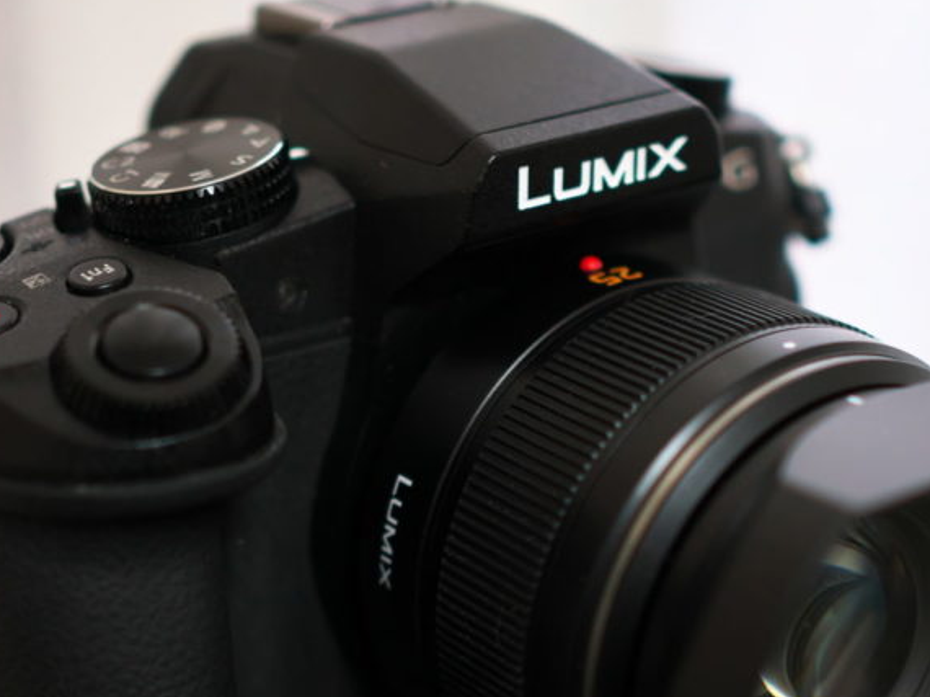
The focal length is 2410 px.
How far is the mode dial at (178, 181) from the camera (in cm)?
27.6
